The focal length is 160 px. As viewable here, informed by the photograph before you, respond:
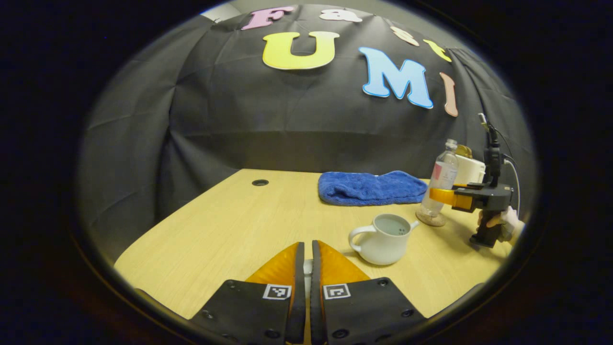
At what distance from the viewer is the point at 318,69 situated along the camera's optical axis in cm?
48.1

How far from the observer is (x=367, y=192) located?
40.7 cm

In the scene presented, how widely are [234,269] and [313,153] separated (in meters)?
0.54

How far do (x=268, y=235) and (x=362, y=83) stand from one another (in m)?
0.69

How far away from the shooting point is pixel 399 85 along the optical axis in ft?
1.55

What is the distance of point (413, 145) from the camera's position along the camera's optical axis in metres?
0.58

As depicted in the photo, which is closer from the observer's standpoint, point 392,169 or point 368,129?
point 368,129

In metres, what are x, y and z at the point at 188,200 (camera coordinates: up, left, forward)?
(-0.141, 0.670, 0.670)

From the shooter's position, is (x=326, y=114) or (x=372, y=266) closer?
(x=372, y=266)

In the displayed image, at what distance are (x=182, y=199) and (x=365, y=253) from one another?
0.92 m

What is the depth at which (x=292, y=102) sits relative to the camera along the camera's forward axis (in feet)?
1.77

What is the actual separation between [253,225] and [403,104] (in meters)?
0.76

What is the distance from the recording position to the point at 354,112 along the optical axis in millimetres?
546

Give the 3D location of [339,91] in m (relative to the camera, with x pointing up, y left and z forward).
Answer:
(0.397, -0.132, 0.517)

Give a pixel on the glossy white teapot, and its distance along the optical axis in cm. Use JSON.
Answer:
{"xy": [382, 239], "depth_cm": 18.1}

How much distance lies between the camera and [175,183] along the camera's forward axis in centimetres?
61.1

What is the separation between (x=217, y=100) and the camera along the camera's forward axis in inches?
19.64

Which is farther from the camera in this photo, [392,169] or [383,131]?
[392,169]
